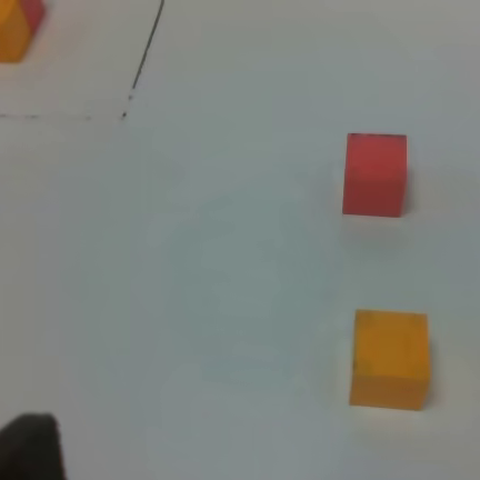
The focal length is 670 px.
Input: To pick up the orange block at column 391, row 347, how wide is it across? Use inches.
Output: 1.5 inches wide.
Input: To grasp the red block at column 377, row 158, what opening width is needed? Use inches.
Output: Somewhere near 1.5 inches.
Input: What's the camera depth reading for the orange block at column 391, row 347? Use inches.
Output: 14.2 inches or so.
